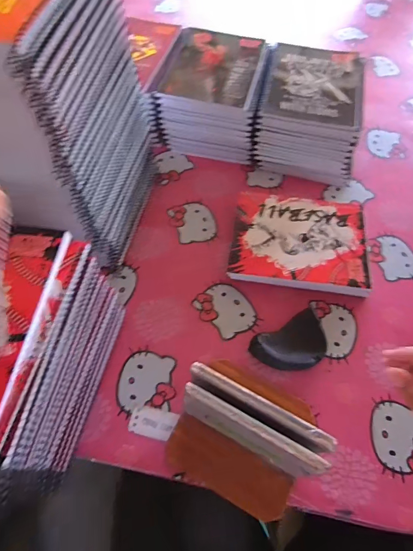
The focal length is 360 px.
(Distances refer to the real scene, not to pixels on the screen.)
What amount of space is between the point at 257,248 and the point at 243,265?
3.7 centimetres

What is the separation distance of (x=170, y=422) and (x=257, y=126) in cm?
44.9

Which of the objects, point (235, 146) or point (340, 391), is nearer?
point (340, 391)

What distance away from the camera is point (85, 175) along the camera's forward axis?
1.249 feet

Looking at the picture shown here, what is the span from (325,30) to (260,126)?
58.2 centimetres

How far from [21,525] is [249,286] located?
1.247 meters

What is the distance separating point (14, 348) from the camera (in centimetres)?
30.1

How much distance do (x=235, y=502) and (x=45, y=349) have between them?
278mm

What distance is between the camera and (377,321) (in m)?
0.516

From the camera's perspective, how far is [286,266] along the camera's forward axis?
510mm

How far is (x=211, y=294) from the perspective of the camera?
52.9 cm

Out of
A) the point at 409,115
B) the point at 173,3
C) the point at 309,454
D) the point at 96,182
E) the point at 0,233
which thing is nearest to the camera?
the point at 0,233

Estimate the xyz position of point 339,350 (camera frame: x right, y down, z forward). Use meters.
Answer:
(0.181, 0.101, 0.491)

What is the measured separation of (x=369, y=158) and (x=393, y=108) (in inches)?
6.12

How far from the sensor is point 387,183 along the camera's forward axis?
62.7cm

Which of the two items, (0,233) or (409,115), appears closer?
(0,233)

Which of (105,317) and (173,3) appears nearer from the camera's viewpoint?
(105,317)

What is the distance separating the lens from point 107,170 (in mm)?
437

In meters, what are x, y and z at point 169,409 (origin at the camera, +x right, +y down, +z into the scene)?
(-0.045, 0.166, 0.456)

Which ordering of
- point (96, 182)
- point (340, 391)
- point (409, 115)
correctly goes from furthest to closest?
point (409, 115) → point (340, 391) → point (96, 182)

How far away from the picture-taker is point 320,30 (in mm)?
919

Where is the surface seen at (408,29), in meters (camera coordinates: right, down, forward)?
(0.520, -0.631, 0.901)

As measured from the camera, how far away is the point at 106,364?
1.557ft
